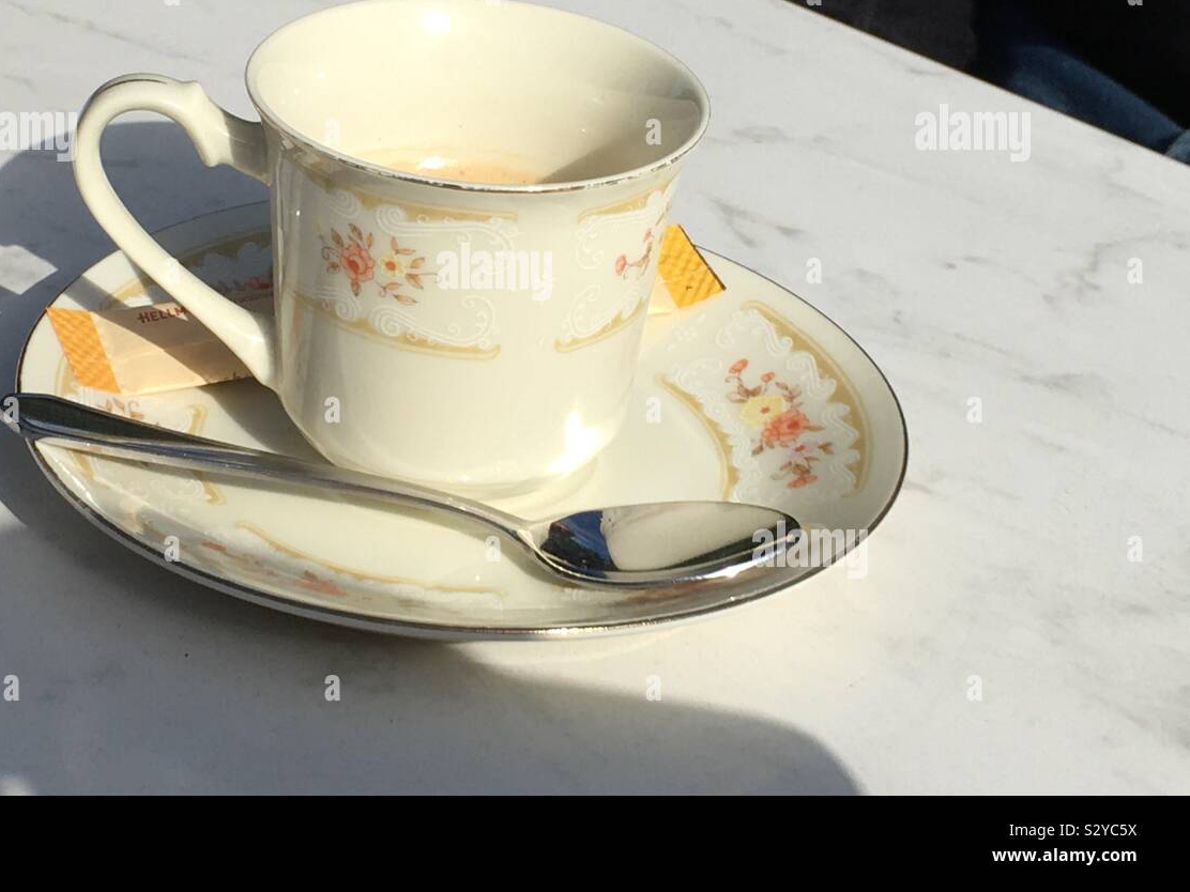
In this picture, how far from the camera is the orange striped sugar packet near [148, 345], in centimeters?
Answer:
The camera is 43.5 centimeters from the orange striped sugar packet near [148, 345].
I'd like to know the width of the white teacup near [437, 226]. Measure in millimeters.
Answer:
Approximately 81 millimeters.
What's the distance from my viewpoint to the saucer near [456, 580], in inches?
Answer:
Around 15.5 inches.
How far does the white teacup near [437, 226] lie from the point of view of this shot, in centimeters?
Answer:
Roughly 38.3 centimeters from the viewpoint.
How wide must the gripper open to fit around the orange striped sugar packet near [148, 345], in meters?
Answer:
0.016 meters or so.
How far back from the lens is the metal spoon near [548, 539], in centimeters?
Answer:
About 39.6 centimeters from the camera.
